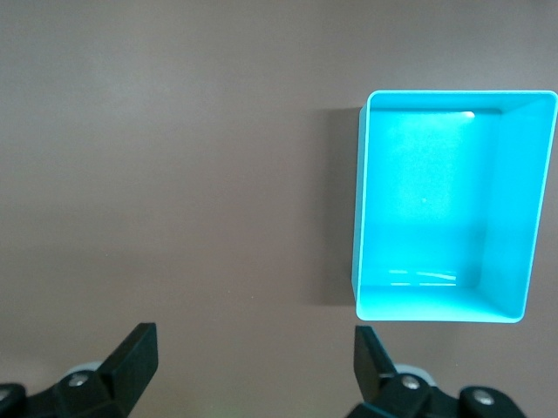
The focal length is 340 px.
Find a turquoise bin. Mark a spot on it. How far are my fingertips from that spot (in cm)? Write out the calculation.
Where the fingertips would meet: at (258, 333), depth ~ 16.4 cm
Turquoise bin: at (452, 169), depth ~ 54.1 cm
Forward = object depth - fingertip depth = 54.1 - 16.4 = 37.7 cm
Right of the fingertips ~ 28.7 cm
Down from the fingertips ~ -12.6 cm
Distance = sqrt(forward**2 + right**2 + down**2) = sqrt(37.7**2 + 28.7**2 + (-12.6)**2) = 49.0 cm
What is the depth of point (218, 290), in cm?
59.6
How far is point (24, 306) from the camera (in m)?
0.615
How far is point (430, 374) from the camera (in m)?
0.613
